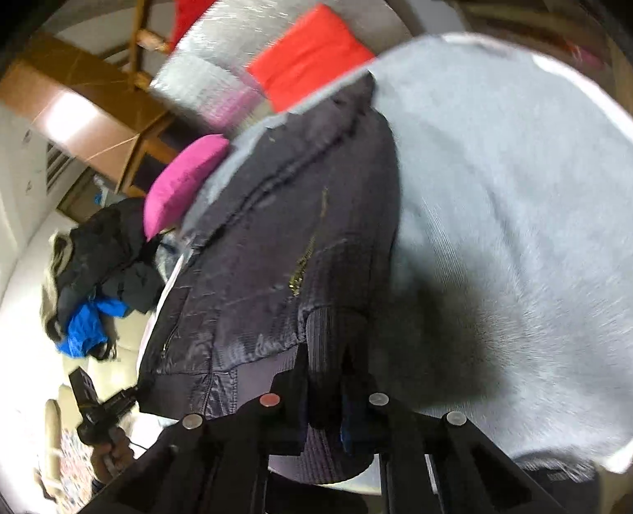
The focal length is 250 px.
> Looking at this photo, what's the depth of the grey blanket at 522,199? Answer in a sentence.
It's about 15 cm away.
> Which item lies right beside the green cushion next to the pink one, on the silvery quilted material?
That cushion is red, not green.
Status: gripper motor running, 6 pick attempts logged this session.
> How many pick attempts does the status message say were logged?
The status message says 6 pick attempts were logged.
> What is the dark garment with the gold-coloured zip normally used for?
It is a jacket, worn over other clothes to keep warm.
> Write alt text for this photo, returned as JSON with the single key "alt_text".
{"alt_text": "A dark padded jacket lies on a pale grey cover, with a black gripper in front and bright cushions nearby."}
